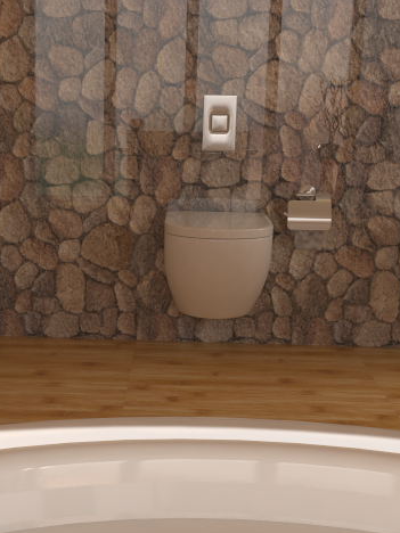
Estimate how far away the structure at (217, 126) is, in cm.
368.8
